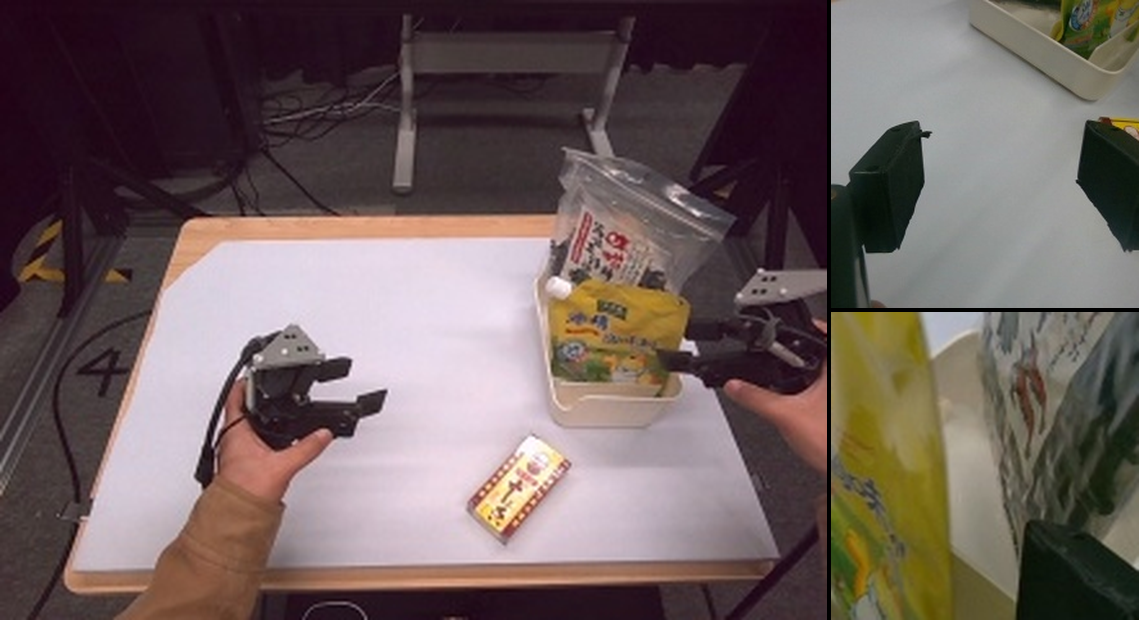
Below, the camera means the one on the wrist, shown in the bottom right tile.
Hey, which is nearer the camera, the glossy yellow plastic pouch near (x=864, y=473) or the surface at (x=1045, y=466)?
=> glossy yellow plastic pouch near (x=864, y=473)
Could you work out the distance between the surface at (x=960, y=548) and the glossy yellow plastic pouch near (x=864, y=473) in centimeters? Round it. Leave out the unit.
=> 16
What is the Euclidean distance between the surface at (x=1045, y=466) and the surface at (x=1042, y=558) in centimeters? Round it. Leave out the unit.
=> 10
